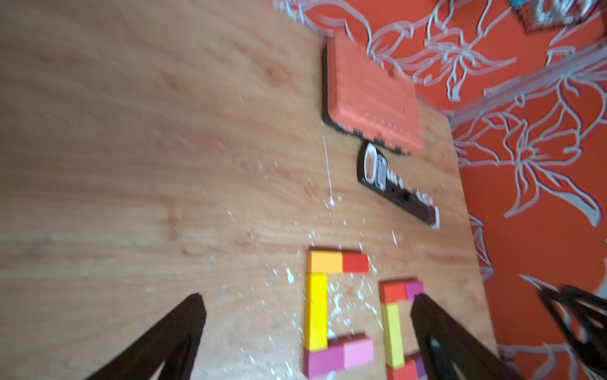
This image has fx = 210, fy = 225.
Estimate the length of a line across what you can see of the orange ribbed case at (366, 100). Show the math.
Physical size ≈ 27.5 cm
Edges: (324, 69), (422, 141)
Size in the image = √((422 - 324)² + (141 - 69)²) = 122 px
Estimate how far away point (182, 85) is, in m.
0.29
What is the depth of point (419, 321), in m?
0.09
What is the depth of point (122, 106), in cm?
25.0
